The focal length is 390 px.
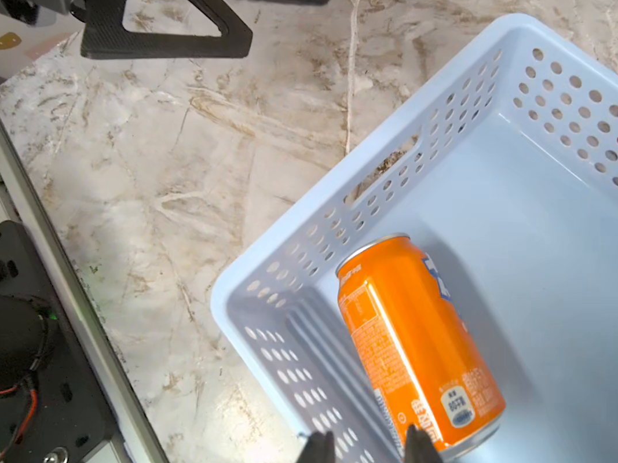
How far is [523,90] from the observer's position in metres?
0.259

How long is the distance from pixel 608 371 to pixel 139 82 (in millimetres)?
448

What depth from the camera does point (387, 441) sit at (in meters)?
0.248

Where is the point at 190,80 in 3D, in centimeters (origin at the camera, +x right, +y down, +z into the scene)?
(-10.7, -13.2, 38.8)

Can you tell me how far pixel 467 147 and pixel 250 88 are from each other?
20.1 cm

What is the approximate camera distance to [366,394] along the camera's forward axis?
26.0cm

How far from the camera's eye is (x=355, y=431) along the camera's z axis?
22.6 cm

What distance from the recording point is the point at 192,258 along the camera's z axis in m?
0.329

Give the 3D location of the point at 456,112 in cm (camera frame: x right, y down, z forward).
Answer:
(10.1, -7.6, 25.2)

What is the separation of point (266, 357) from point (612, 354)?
0.219 metres

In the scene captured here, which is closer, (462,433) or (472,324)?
(462,433)

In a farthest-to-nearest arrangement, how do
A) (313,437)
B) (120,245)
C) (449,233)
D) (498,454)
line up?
(120,245) > (449,233) > (498,454) > (313,437)

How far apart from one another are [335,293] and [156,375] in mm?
142

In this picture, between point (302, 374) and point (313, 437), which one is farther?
point (302, 374)

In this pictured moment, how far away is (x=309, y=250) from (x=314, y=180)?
0.091 meters

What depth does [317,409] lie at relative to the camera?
209 millimetres

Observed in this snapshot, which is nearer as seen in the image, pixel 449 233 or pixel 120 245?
pixel 449 233

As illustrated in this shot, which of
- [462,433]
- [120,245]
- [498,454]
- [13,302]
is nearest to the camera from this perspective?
[462,433]

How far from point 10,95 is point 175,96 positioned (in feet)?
0.575

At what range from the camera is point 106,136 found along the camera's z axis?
15.36 inches

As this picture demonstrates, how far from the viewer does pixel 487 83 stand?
0.253 m

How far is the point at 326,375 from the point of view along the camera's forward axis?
262 millimetres

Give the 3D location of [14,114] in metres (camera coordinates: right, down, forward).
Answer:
(-0.278, -0.106, 0.426)
